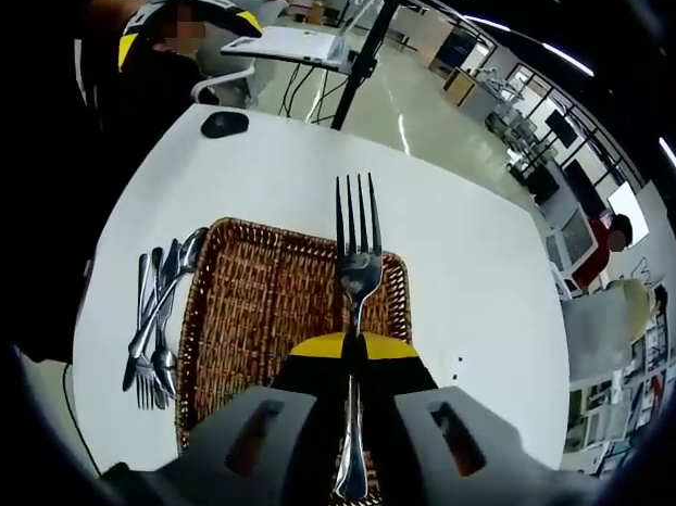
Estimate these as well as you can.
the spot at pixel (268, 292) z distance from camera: 277 mm.
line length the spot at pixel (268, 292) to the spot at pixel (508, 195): 3223 mm.
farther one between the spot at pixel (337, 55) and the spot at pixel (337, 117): The spot at pixel (337, 117).
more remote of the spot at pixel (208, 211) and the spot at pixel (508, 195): The spot at pixel (508, 195).
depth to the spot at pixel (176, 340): 214 mm.
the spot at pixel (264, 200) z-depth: 345 mm.
